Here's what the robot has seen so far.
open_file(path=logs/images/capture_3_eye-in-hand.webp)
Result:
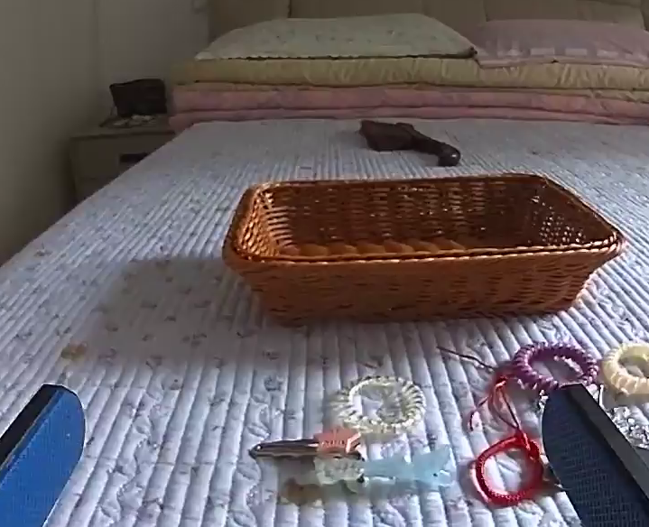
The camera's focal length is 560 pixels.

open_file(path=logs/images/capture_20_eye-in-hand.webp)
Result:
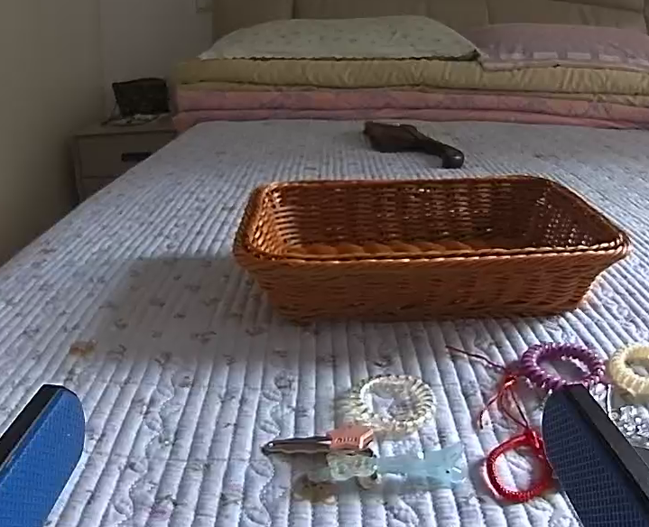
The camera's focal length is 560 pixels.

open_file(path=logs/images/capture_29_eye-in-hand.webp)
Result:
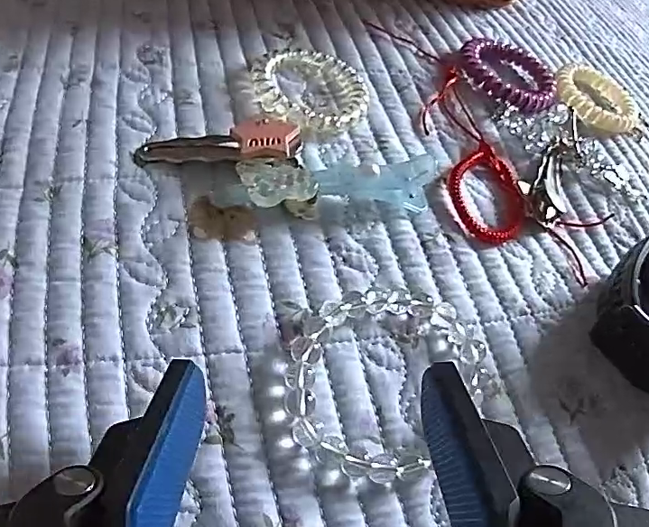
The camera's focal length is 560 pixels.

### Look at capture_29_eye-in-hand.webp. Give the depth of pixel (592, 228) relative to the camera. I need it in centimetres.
That's 22cm.

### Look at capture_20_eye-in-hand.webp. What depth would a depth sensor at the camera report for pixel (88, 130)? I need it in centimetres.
Roughly 184cm from the viewpoint.

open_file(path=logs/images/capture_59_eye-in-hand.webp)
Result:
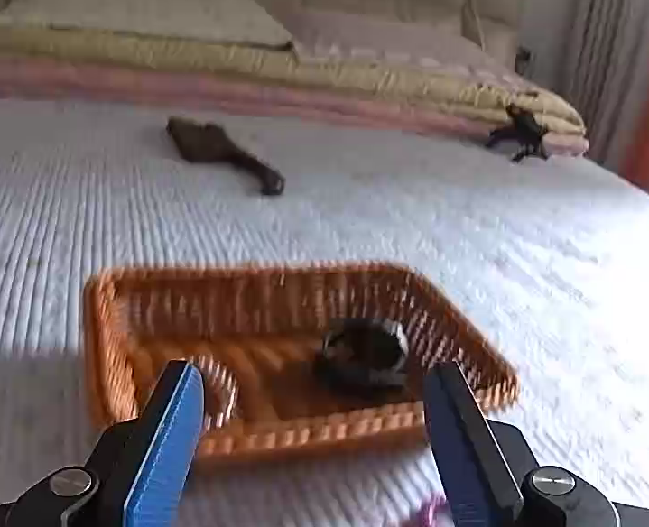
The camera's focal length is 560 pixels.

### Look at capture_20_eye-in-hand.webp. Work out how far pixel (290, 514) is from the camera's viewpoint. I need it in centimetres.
That's 24cm.

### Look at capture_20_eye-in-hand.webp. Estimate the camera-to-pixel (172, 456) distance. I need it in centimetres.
I'd estimate 27cm.

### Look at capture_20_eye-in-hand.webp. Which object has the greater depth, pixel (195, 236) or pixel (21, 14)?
It would be pixel (21, 14).

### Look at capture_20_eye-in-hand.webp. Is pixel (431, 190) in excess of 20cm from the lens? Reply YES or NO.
YES

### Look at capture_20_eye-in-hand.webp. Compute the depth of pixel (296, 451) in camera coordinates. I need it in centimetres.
Maybe 27cm.

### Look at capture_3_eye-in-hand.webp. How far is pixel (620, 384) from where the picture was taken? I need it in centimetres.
30cm.

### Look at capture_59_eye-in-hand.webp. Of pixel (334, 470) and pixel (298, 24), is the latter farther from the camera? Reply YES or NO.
YES

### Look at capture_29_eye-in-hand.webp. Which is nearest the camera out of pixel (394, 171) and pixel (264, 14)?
Pixel (394, 171) is closer to the camera.

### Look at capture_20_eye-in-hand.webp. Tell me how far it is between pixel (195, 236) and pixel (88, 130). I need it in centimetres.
About 153cm apart.

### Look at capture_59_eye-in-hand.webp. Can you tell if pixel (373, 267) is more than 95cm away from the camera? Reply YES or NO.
NO

